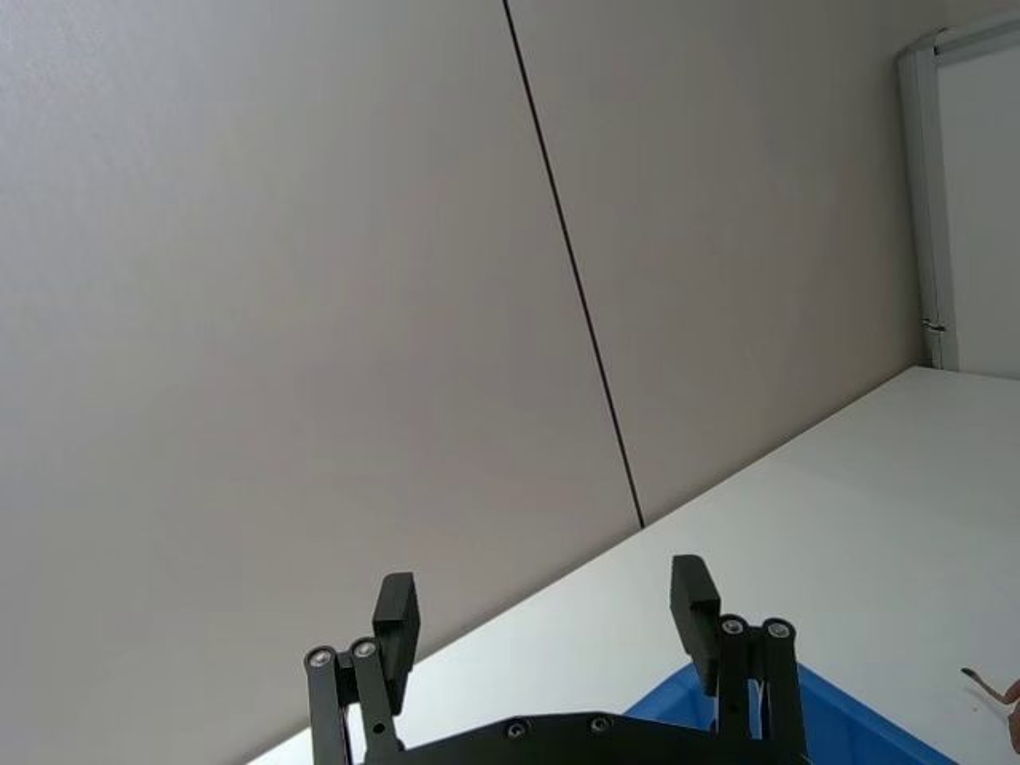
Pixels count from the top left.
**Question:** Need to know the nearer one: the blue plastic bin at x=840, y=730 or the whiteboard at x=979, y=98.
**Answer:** blue plastic bin

